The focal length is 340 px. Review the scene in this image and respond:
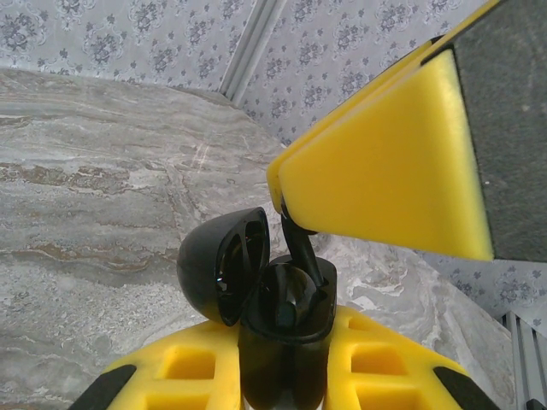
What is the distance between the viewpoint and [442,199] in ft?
0.18

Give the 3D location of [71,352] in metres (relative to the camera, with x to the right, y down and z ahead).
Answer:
(-0.130, 0.092, 0.208)

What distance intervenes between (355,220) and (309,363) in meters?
0.03

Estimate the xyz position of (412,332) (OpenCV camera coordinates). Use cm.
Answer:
(16.1, 15.2, 39.9)

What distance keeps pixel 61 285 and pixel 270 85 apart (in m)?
0.63

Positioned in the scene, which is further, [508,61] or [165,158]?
[165,158]

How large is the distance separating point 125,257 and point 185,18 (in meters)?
0.50

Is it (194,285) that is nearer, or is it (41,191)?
(194,285)

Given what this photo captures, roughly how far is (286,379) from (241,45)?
78.6cm

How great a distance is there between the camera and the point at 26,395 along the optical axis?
0.598 ft

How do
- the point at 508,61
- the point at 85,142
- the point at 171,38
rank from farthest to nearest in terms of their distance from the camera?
the point at 171,38, the point at 85,142, the point at 508,61

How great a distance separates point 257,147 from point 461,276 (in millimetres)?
447

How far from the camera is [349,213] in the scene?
0.07 meters

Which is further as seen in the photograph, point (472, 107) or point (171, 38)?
point (171, 38)

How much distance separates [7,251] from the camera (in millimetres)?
238

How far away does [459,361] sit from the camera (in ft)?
1.31

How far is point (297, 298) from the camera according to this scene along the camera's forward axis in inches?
2.74

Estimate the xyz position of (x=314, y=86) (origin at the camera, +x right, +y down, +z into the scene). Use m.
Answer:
(0.078, -0.249, 0.703)

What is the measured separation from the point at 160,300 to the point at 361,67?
0.57 metres

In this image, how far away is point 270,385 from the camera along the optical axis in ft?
0.22

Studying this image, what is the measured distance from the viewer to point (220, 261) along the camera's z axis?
0.224 ft

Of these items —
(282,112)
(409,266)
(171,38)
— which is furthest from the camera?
(282,112)

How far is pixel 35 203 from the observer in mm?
280
